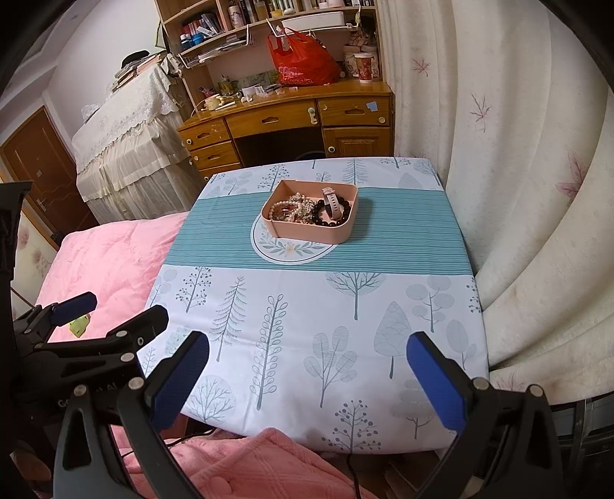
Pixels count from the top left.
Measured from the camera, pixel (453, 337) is 29.1 cm away.
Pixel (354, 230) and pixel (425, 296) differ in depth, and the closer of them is pixel (425, 296).
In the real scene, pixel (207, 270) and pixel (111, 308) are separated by 54.4 cm, point to point.
